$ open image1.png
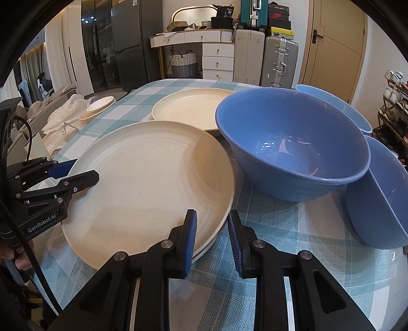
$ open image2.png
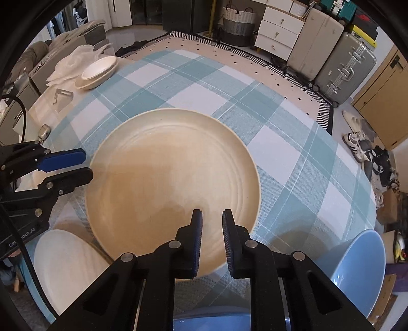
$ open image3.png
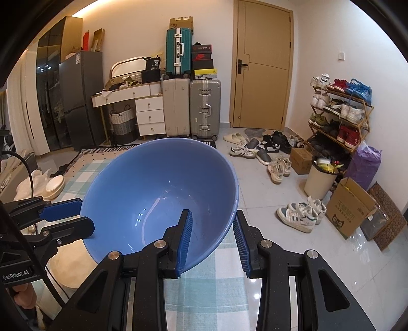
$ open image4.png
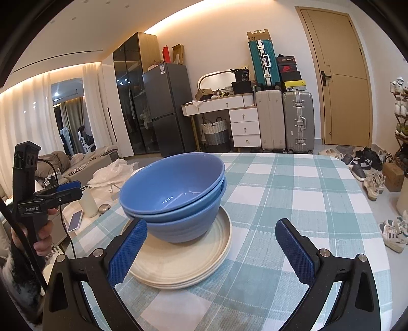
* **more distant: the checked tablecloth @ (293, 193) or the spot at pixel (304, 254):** checked tablecloth @ (293, 193)
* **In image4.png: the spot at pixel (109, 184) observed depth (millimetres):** 915
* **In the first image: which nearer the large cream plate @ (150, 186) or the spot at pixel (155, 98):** large cream plate @ (150, 186)
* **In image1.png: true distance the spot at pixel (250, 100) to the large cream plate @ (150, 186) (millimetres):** 178
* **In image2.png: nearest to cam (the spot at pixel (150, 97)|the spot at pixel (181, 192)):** spot at pixel (181, 192)
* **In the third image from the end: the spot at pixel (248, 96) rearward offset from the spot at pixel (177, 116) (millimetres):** 87
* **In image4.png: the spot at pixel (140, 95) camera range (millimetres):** 2525
